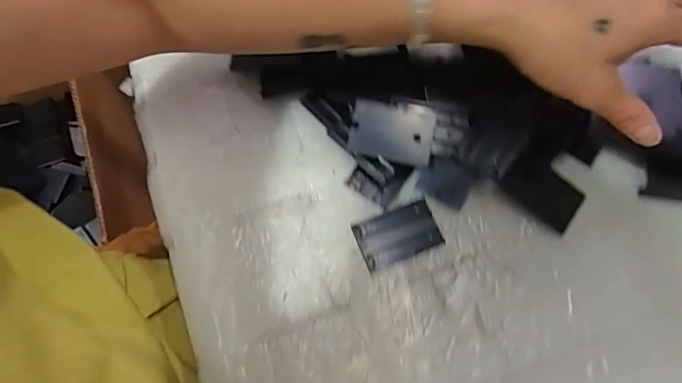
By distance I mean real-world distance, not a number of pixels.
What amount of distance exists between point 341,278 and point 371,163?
8.0 cm

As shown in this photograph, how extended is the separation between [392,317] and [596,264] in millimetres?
145

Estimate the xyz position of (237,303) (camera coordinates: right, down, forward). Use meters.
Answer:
(-0.066, 0.071, 0.297)

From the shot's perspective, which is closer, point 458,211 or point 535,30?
point 535,30

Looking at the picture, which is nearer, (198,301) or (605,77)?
(605,77)

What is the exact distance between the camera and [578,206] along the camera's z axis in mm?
317

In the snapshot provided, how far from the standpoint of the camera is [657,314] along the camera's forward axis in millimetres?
302

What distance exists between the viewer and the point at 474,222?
316 mm

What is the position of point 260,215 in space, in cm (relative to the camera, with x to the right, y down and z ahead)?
(-5.5, 1.6, 31.8)

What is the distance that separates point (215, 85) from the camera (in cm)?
34.7

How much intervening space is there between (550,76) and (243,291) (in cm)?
22.2

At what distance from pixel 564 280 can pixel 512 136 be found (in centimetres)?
10.3

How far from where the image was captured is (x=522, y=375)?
0.289m

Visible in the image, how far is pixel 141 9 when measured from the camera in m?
0.234

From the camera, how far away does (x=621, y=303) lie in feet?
0.997

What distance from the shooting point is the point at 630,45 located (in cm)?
23.6

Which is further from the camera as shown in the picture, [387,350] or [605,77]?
[387,350]

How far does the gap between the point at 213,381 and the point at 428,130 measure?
209 mm

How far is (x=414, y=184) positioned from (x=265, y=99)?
0.422 ft

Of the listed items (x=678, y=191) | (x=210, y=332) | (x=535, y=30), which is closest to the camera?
(x=535, y=30)

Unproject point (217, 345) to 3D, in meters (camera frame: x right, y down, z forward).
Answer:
(-0.076, 0.095, 0.287)

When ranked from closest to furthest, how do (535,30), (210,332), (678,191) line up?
(535,30), (210,332), (678,191)

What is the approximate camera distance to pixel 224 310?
0.965 feet
